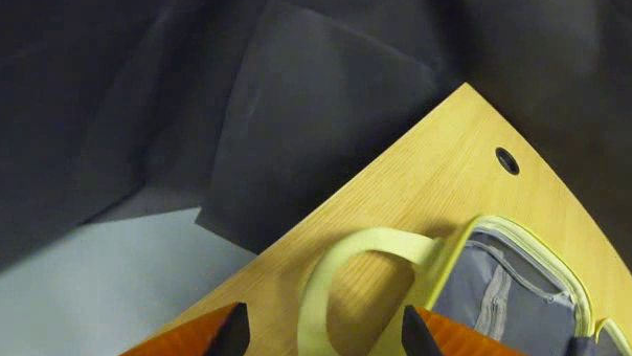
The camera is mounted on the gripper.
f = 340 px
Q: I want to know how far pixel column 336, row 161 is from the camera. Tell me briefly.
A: The camera is 0.792 m from pixel column 336, row 161.
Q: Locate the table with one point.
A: column 415, row 185
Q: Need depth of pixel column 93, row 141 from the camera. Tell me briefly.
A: About 0.554 m from the camera.
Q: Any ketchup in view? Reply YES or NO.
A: NO
